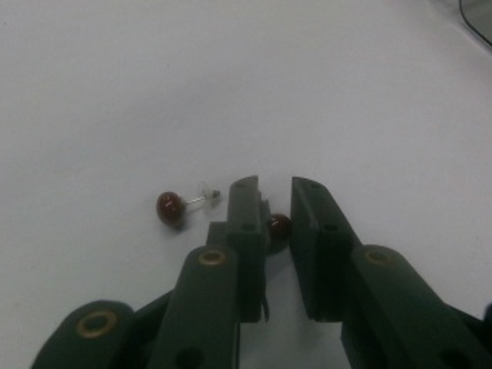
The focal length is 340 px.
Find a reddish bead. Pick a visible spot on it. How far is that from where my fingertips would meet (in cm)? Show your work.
Where the fingertips would meet: pixel (270, 206), depth: about 11.4 cm
Reddish bead: pixel (169, 206), depth: about 10.6 cm
Forward = object depth - fingertip depth = 10.6 - 11.4 = -0.8 cm
Right of the fingertips: about -3.2 cm
Down from the fingertips: about 0.0 cm
Straight-line distance = sqrt(forward^2 + right^2 + down^2) = sqrt((-0.8)^2 + (-3.2)^2 + 0.0^2) = 3.3 cm
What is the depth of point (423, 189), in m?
0.120
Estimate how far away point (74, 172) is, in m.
0.122
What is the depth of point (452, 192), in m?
0.119
